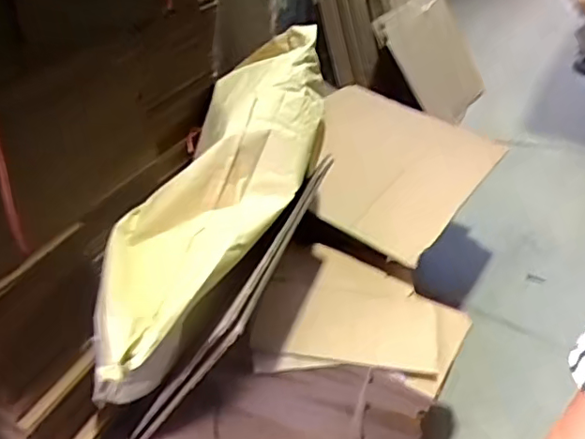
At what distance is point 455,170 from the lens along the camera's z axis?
166.1 centimetres

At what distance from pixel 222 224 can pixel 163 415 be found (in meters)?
0.364

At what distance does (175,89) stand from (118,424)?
659 millimetres

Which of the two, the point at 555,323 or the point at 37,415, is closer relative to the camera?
the point at 37,415

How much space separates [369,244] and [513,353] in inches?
19.33

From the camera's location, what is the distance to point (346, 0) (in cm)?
232.3

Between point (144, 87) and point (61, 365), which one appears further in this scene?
point (144, 87)

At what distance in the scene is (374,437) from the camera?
107.1cm

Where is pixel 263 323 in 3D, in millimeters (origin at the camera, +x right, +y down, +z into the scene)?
(-63, 227, 1241)

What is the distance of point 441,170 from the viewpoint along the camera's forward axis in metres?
1.620

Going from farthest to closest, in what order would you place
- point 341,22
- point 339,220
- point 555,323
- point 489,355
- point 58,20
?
1. point 341,22
2. point 555,323
3. point 489,355
4. point 339,220
5. point 58,20

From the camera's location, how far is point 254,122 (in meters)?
0.940

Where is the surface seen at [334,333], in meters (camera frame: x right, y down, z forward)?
(0.080, 0.219, 1.090)

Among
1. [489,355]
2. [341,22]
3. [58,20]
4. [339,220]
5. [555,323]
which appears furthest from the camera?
[341,22]

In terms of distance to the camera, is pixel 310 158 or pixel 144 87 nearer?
pixel 310 158

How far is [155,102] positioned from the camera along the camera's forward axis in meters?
1.163

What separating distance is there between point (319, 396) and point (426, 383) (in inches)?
9.10

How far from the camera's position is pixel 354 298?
1.103m

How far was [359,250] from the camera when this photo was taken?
4.027 feet

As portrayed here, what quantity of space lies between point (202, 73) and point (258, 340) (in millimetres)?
584

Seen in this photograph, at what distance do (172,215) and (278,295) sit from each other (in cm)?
34.7

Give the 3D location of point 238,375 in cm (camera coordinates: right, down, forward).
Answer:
(-10.6, 30.7, 111.6)

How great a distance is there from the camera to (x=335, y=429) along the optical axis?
44.11 inches
